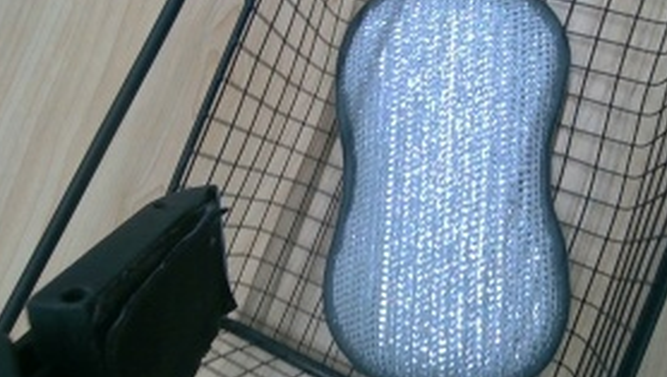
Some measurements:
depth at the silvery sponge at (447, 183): 201 mm
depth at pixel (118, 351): 65 mm
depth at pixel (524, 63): 200 mm
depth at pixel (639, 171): 194 mm
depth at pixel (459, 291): 193 mm
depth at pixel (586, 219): 200 mm
